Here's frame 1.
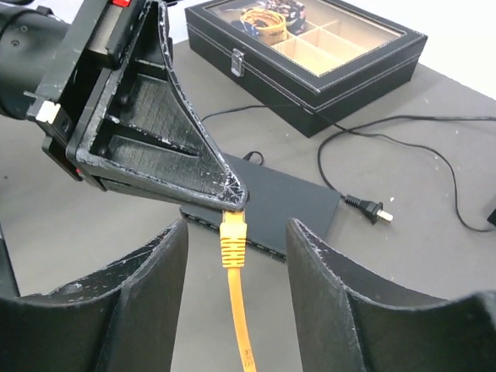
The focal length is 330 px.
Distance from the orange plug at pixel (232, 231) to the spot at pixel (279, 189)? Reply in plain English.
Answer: Estimated: 8.7 in.
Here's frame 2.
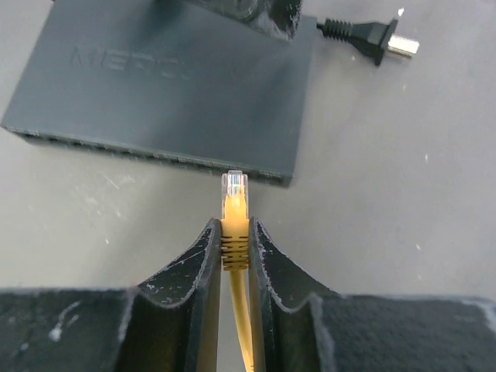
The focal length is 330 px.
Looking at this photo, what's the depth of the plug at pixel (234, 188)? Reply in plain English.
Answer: Close to 5.7 in.
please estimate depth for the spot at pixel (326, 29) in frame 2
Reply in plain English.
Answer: Roughly 8.2 in.
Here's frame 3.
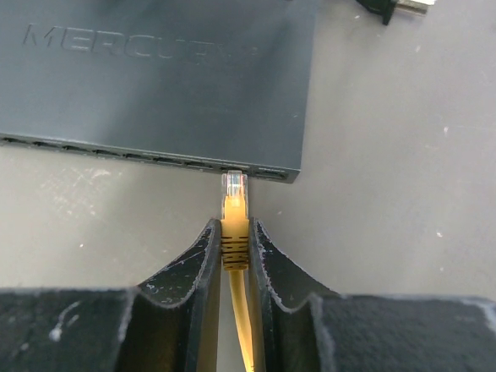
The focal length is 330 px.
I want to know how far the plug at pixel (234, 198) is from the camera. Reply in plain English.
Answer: I'd estimate 5.6 in.
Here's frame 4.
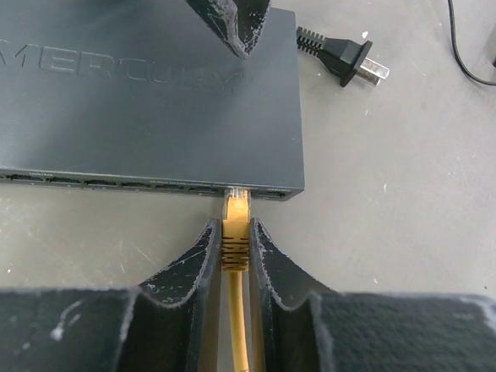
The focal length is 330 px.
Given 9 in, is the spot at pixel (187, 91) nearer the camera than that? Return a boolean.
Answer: true
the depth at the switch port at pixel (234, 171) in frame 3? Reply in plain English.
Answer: Depth: 5.8 in.
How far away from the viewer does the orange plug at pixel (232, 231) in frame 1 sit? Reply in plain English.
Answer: Close to 6.7 in.
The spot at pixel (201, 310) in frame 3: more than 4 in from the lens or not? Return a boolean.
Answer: false
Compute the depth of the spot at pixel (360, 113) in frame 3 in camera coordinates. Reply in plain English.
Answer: 6.7 in, roughly.
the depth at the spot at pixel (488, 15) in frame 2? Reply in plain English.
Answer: 8.8 in or so.
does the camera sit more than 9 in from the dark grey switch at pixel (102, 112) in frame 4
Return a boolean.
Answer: false
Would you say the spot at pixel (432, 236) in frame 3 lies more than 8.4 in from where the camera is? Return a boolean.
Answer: false
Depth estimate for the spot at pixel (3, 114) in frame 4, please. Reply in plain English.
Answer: The depth is 4.9 in.
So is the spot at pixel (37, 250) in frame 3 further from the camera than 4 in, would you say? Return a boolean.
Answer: true
